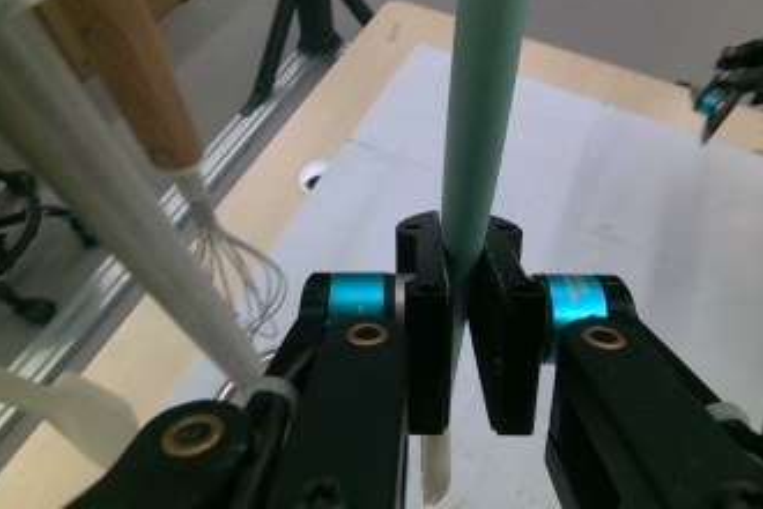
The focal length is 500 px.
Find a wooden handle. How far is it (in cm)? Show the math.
Pixel: (107, 8)
Edges: (110, 86), (168, 57)
Size in the image = sqrt((168 - 110)^2 + (86 - 57)^2) = 65 px
True size: about 2.0 cm
Distance from the camera = focal length * true size / size in the image = 500 * 2.0 / 65 = 15.4 cm
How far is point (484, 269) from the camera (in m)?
0.10
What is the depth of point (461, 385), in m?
0.43
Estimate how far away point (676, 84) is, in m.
0.67
